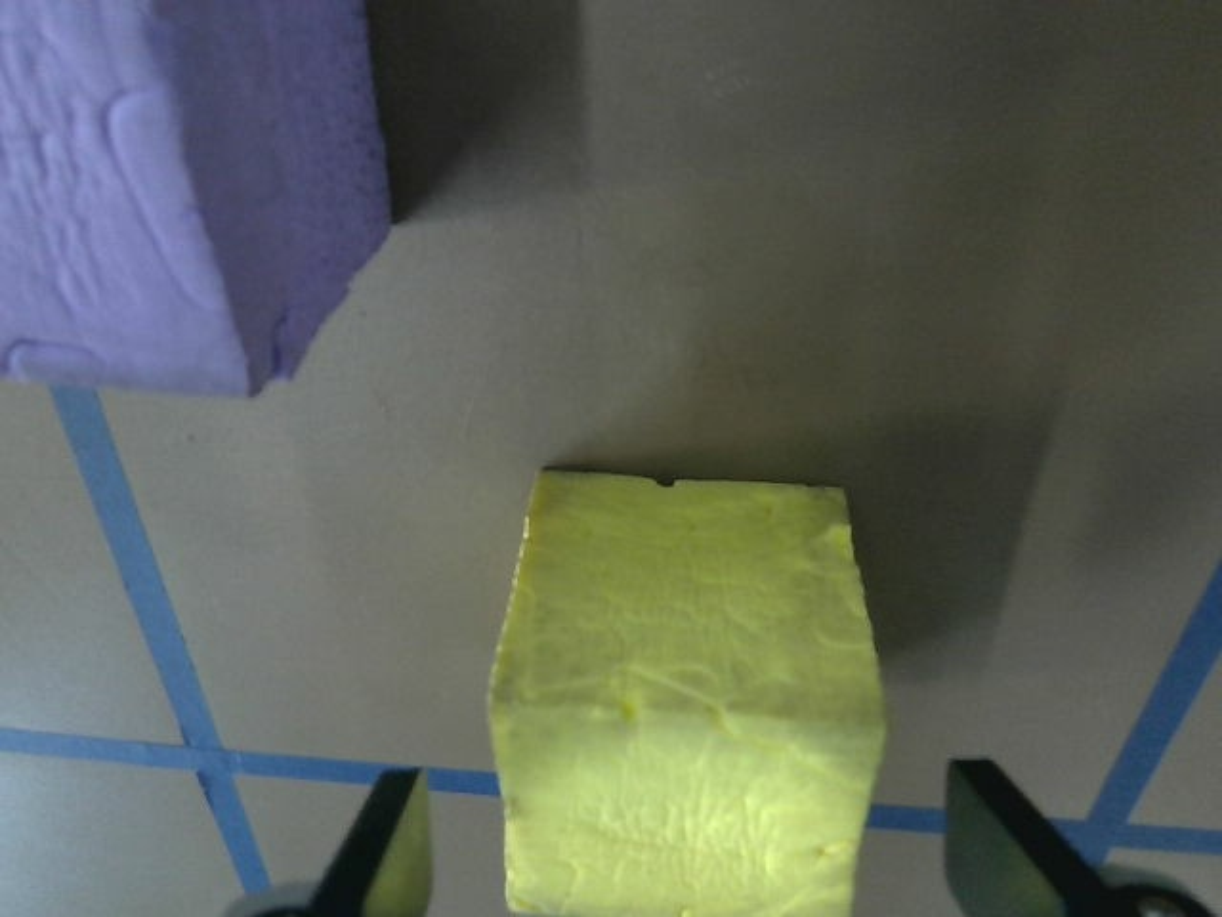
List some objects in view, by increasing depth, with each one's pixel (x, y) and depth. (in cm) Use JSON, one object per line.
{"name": "purple foam block", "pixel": [189, 190], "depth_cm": 9.4}
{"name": "yellow foam block", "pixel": [688, 721], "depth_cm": 13.2}

